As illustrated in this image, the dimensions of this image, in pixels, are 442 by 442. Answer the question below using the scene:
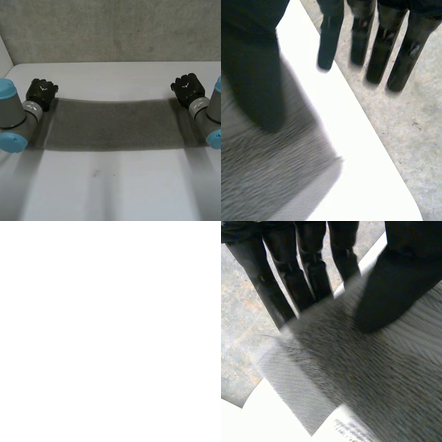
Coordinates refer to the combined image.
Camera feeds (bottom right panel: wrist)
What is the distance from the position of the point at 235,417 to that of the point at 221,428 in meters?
0.058

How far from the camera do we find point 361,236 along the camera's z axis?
0.553 metres

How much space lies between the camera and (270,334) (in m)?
0.524

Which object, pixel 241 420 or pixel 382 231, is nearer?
pixel 241 420

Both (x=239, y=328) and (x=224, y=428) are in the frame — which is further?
(x=239, y=328)

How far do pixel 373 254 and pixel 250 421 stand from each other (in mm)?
511

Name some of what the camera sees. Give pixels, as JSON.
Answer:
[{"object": "white label", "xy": [349, 429]}]

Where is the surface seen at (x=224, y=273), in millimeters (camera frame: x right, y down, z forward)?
(-269, -147, 464)

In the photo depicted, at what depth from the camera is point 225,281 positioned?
467 mm

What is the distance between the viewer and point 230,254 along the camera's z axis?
18.12 inches

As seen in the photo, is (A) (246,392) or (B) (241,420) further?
(A) (246,392)

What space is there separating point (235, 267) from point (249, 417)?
37.0 cm

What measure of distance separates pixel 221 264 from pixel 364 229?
0.415 metres

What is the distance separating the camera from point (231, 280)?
0.471m

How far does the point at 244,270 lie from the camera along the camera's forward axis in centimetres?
47.6

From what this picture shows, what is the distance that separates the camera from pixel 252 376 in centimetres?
53.1

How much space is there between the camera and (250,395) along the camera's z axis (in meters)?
0.531

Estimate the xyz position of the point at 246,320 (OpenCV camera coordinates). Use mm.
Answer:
(-231, -29, 499)
